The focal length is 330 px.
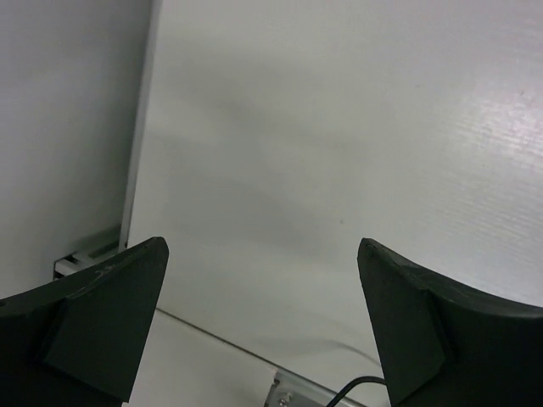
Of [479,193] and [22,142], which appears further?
[22,142]

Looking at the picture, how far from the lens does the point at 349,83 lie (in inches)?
8.36

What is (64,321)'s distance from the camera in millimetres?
78

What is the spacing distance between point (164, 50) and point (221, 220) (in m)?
0.14

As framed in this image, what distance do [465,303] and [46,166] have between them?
332mm

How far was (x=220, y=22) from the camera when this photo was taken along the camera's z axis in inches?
9.00

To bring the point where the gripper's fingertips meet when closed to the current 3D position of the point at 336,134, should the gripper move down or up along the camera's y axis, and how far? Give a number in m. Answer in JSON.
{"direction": "up", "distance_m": 0.066}

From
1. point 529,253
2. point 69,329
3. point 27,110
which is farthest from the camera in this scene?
point 27,110

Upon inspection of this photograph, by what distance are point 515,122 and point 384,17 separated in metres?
0.10

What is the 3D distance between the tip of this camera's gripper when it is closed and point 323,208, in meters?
0.10

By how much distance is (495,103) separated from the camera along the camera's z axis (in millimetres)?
190

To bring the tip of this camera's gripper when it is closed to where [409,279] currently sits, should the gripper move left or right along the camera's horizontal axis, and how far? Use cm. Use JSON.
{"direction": "right", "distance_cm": 4.4}

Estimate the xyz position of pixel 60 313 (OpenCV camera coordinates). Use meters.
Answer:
(-0.050, 0.025, 0.076)

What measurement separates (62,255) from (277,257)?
9.40 inches

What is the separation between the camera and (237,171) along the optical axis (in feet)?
0.83

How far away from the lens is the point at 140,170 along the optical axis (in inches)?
11.13

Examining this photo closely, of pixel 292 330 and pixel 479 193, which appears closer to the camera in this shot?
pixel 479 193

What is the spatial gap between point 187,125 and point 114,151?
0.14 meters

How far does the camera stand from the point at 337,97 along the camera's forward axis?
8.55 inches

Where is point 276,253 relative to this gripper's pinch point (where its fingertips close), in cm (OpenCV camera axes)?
(0.8, 1.9, 11.1)

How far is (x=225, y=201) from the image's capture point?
263 millimetres

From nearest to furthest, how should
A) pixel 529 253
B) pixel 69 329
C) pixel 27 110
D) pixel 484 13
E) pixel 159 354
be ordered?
pixel 69 329 < pixel 484 13 < pixel 529 253 < pixel 27 110 < pixel 159 354

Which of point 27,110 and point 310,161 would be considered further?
point 27,110

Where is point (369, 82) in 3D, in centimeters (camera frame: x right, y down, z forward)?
(6.0, -7.9, 20.9)

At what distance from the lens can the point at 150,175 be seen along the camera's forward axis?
0.28m

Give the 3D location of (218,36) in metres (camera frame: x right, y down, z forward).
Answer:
(-0.039, -0.121, 0.231)

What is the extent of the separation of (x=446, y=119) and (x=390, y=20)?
0.07 meters
